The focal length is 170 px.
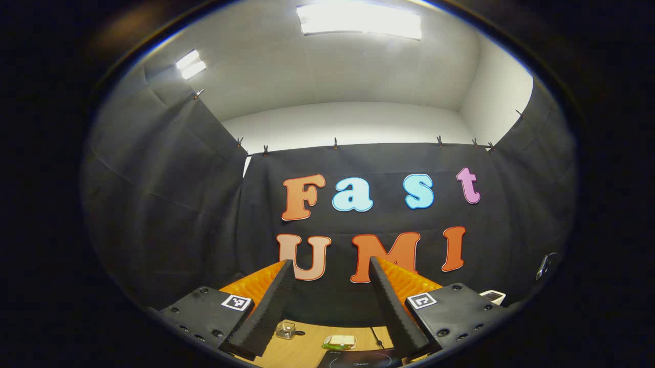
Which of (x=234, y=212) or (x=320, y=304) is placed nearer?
(x=320, y=304)

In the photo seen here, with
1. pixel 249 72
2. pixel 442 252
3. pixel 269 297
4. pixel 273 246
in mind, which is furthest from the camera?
pixel 249 72

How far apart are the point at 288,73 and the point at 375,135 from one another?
1323 millimetres

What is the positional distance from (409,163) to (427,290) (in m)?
0.812

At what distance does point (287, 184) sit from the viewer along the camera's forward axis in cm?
85.3

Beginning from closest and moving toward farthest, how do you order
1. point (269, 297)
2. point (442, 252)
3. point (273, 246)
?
point (269, 297)
point (442, 252)
point (273, 246)

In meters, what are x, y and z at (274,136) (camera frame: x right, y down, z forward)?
(-0.582, -0.601, 1.623)

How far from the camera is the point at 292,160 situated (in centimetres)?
93.1

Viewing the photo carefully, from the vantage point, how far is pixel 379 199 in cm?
71.1

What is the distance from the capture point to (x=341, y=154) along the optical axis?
881 mm

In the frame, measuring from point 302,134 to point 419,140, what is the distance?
1.191 metres

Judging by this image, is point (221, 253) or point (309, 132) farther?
point (309, 132)

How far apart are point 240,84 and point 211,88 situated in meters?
0.492

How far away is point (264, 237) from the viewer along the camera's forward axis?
2.459 feet

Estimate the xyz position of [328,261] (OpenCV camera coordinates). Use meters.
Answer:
(0.004, 0.381, 0.635)

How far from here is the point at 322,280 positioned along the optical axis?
604 mm

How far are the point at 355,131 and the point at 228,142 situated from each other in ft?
3.806

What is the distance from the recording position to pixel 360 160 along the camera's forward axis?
2.736ft

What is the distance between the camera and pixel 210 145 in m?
0.653

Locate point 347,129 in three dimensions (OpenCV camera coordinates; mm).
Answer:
(204, -637, 1530)

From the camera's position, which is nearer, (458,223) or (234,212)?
(458,223)

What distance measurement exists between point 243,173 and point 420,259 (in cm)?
111.4

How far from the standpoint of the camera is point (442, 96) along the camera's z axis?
145.5cm
